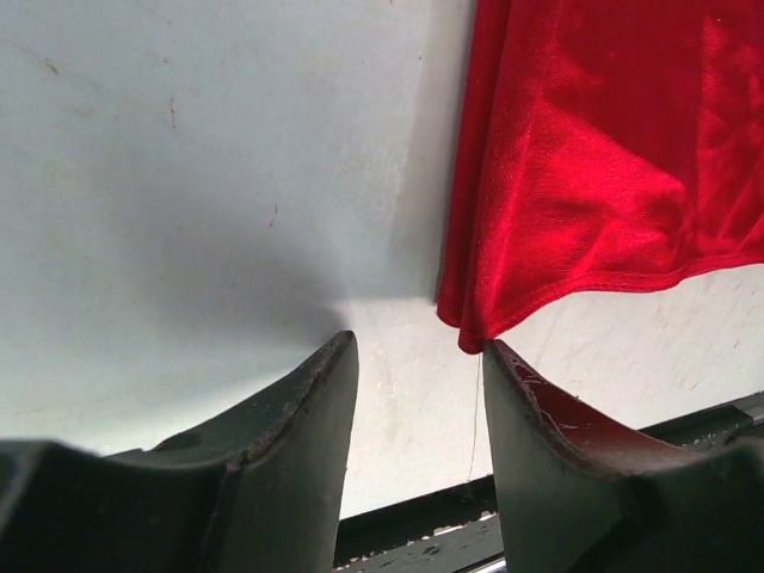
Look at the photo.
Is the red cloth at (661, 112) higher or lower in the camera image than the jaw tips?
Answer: The red cloth at (661, 112) is higher in the camera image.
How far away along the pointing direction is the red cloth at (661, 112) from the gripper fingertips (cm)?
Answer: Approximately 7.4 cm.
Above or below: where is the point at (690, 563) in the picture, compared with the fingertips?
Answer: In the picture, the point at (690, 563) is below the fingertips.
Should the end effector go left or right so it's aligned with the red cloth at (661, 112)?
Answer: Right, I think.
